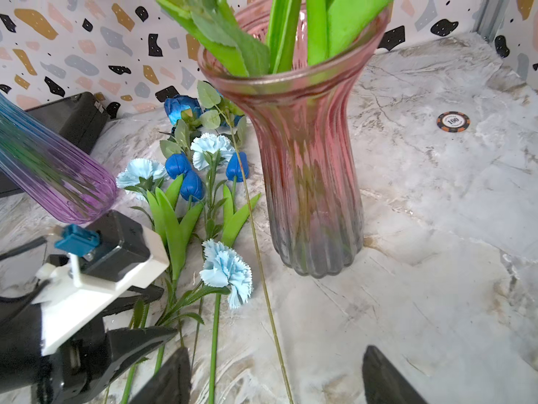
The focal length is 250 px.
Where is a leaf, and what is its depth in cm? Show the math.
Pixel: (209, 98)
Endpoints: (197, 85), (216, 105)
Apparent size = √((216 - 197)² + (105 - 85)²) = 28 px
Physical size ≈ 4.7 cm
Distance = focal length × physical size / apparent size = 250 × 4.7 / 28 = 42.0 cm
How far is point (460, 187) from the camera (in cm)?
29.5
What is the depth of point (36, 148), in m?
0.329
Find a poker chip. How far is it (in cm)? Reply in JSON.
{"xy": [454, 121], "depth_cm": 34.7}
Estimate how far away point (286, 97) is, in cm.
11.7
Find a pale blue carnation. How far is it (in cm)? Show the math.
Pixel: (227, 271)
Endpoints: (204, 253), (250, 295)
Apparent size = √((250 - 204)² + (295 - 253)²) = 62 px
Physical size ≈ 6.5 cm
Distance = focal length × physical size / apparent size = 250 × 6.5 / 62 = 26.2 cm
